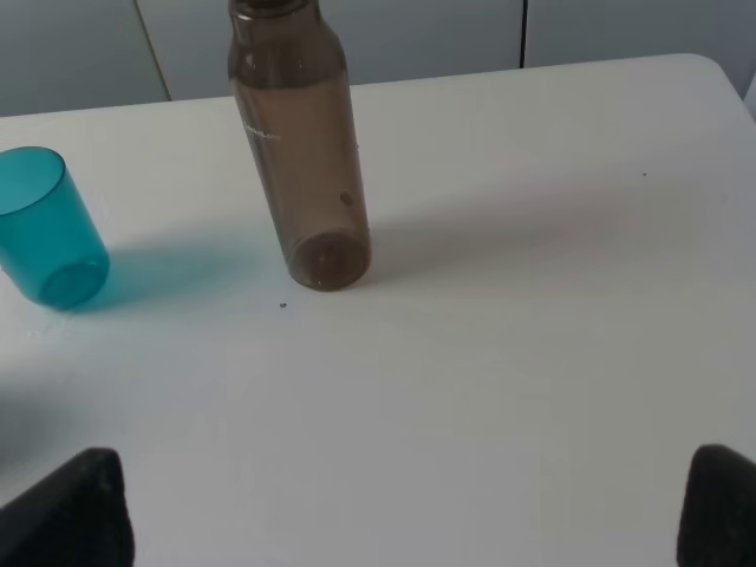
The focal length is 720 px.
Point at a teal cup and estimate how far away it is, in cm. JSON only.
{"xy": [46, 230], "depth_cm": 45.5}
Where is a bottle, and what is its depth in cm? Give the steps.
Location: (300, 154)
Edge pixels: (252, 150), (354, 135)
Size in pixels = sqrt((354 - 252)^2 + (150 - 135)^2) = 103 px
Actual size ≈ 5.8 cm
Distance from the camera = focal length * actual size / size in pixels = 720 * 5.8 / 103 = 40.5 cm
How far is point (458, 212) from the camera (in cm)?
52.9
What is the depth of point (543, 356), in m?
0.441
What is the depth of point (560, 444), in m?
0.402
